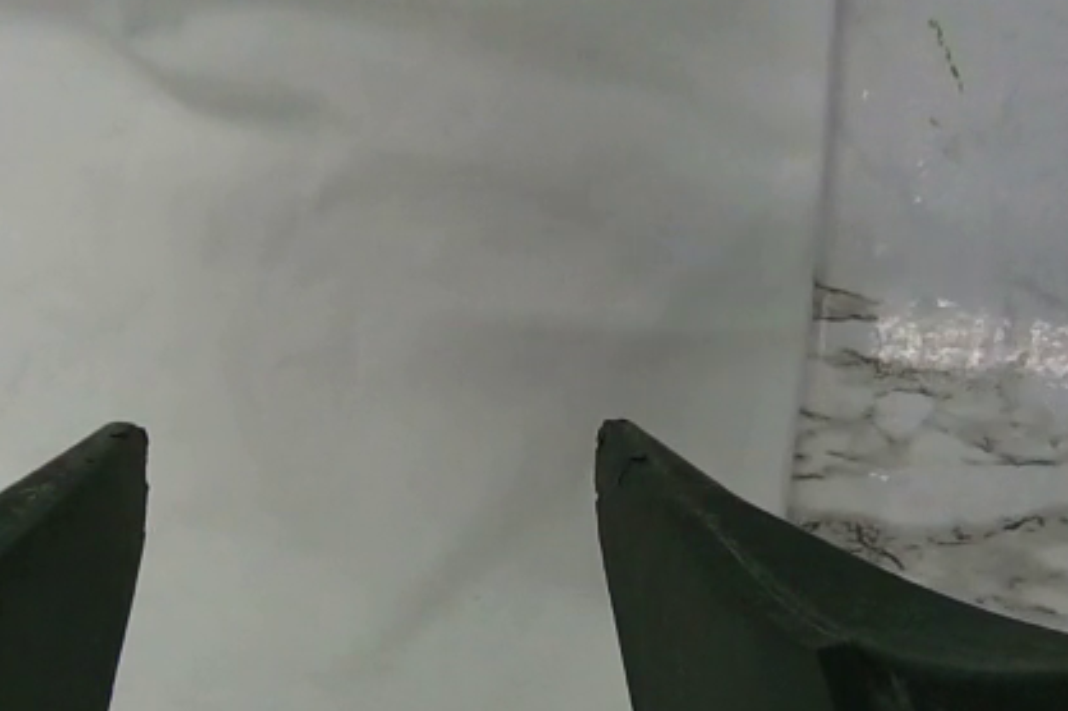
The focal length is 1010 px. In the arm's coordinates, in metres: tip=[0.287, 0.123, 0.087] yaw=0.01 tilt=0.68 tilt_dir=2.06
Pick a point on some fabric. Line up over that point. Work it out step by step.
Fabric: at (295, 83)
Where the gripper would land: (498, 314)
Error right in the picture ≈ -0.044 m
Error up in the picture ≈ 0.048 m
Picture right, in the arm's axes = (cos(yaw), sin(yaw)) = (cos(0.01), sin(0.01)) = (1.000, 0.010)
Picture up, in the arm's axes = (-sin(yaw), cos(yaw)) = (-0.010, 1.000)
Move = error right × picture right + error up × picture up = -0.044 × (1.000, 0.010) + 0.048 × (-0.010, 1.000) = (-0.044, 0.048) m
Target = tip + move = (0.287, 0.123) + (-0.044, 0.048) = (0.243, 0.171) m
Distance to move = √((-0.044)² + 0.048²) = 0.065 m
Lined up to begin with (within 0.02 m)? 0.065 ≥ 0.02, so no
